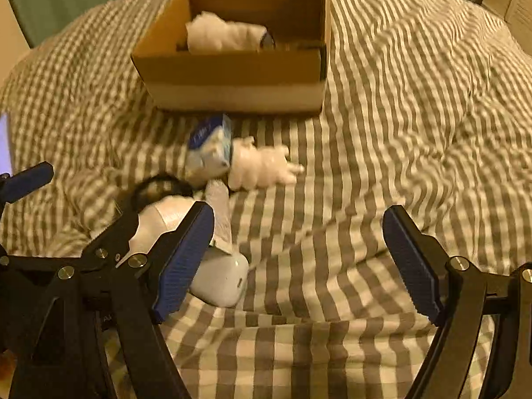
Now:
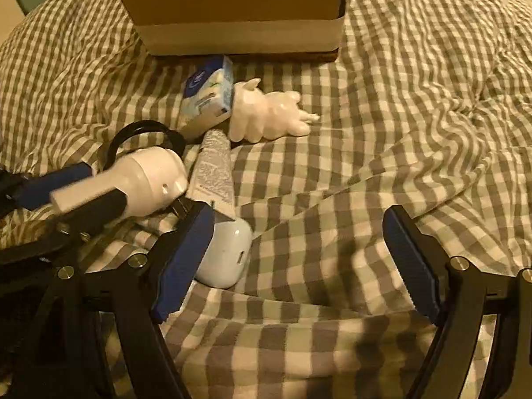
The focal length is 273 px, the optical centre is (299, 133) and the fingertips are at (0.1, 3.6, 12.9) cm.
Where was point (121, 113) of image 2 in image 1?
[133, 159]
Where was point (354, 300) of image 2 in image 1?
[328, 315]
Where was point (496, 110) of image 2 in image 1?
[467, 151]
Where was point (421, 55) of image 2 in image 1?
[396, 107]
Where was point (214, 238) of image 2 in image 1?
[219, 268]
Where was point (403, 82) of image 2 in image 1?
[378, 134]
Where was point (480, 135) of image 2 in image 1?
[448, 177]
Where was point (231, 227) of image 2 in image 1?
[231, 260]
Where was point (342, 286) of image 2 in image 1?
[319, 304]
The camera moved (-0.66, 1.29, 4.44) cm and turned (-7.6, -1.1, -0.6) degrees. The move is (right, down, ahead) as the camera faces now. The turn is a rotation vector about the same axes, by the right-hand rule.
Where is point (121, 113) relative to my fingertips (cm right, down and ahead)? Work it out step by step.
In image 1: (133, 159)
Lens distortion: too large to triangulate
Depth ≈ 23.2 cm
Right of the camera ≈ -17.9 cm
Down from the camera ≈ -2.1 cm
Offset = (right, down, depth) − fingertips = (-17.9, -2.1, 23.2) − (0.1, 3.6, 12.9) = (-18.0, -5.7, 10.3) cm
Between the fingers? no
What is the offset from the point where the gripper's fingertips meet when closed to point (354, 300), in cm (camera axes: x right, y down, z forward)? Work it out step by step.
In image 1: (328, 315)
Lens distortion: too large to triangulate
Depth ≈ 11.6 cm
Right of the camera ≈ 2.7 cm
Down from the camera ≈ 8.4 cm
Offset = (right, down, depth) − fingertips = (2.7, 8.4, 11.6) − (0.1, 3.6, 12.9) = (2.6, 4.8, -1.3) cm
Between the fingers? no
